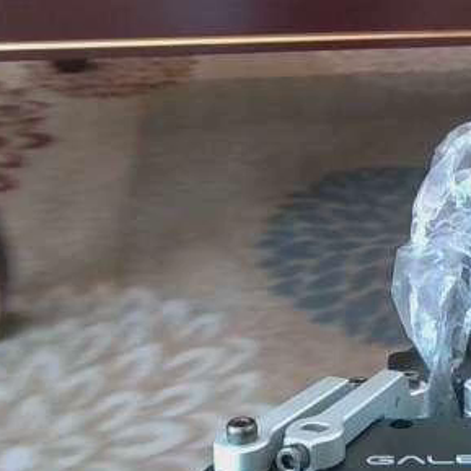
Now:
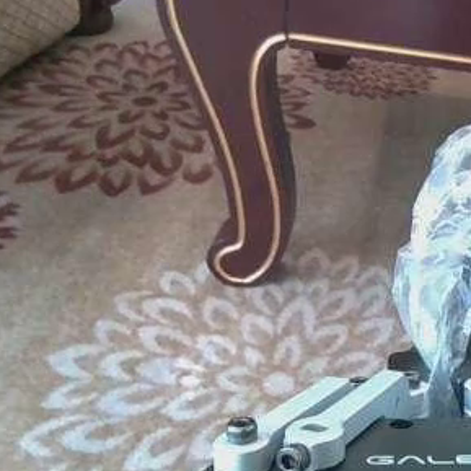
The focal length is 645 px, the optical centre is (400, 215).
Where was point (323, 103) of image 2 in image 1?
[62, 113]
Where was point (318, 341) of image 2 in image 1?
[66, 394]
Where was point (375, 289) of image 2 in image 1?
[134, 315]
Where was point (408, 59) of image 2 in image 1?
[69, 53]
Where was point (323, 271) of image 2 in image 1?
[68, 310]
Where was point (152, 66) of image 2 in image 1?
out of view
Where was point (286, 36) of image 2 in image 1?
out of view
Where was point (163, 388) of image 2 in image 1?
out of view
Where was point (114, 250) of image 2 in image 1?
out of view
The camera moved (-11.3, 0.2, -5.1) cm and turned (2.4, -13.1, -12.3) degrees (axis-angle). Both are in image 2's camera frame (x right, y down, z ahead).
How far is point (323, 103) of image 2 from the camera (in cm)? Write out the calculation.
In image 1: (62, 113)
Lens distortion: small
Without the rotation = (62, 113) rotated by (-2.4, 13.1, 12.3) degrees = (256, 99)
Shift in x = 256 − 323 = -67 px
Pixels from centre = 256 − 400 = -144 px
Depth = (focal length × move right − pixels from centre × move ahead) ÷ shift = (645 × (-11.3) − (-144) × (-5.1)) ÷ (-67) = (-7288.5 − 734.4) ÷ (-67) = -8022.9 ÷ (-67) = 119.7 cm
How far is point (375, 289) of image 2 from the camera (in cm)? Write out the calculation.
In image 1: (134, 315)
Lens distortion: small
Without the rotation = (134, 315) rotated by (-2.4, 13.1, 12.3) degrees = (276, 295)
Shift in x = 276 − 375 = -99 px
Pixels from centre = 276 − 400 = -124 px
Depth = (focal length × move right − pixels from centre × move ahead) ÷ shift = (645 × (-11.3) − (-124) × (-5.1)) ÷ (-99) = (-7288.5 − 632.4) ÷ (-99) = -7920.9 ÷ (-99) = 80.0 cm
